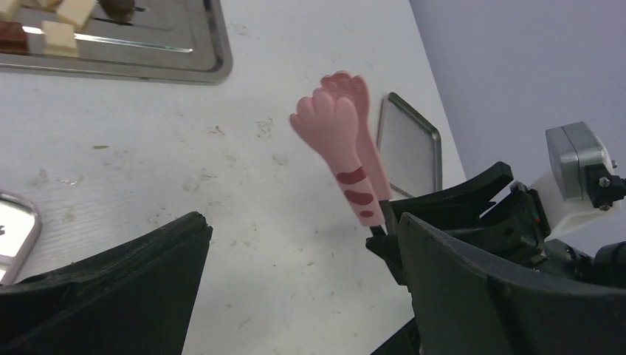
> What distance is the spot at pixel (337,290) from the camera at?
About 44.8 centimetres.
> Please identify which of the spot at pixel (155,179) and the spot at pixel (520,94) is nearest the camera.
The spot at pixel (155,179).
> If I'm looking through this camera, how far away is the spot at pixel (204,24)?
About 40.8 centimetres.
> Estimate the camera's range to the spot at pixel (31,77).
About 28.6 centimetres.
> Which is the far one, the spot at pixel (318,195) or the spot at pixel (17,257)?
The spot at pixel (318,195).
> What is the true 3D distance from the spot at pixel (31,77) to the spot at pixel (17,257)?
About 16.0 centimetres.
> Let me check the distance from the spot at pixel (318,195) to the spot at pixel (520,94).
About 52.0 centimetres.
